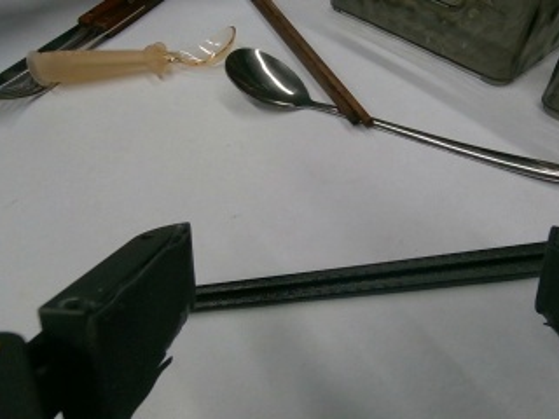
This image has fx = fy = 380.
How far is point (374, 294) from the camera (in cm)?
14.0
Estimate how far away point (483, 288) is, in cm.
13.8
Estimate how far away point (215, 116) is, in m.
0.21
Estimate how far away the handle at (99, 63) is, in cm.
22.2
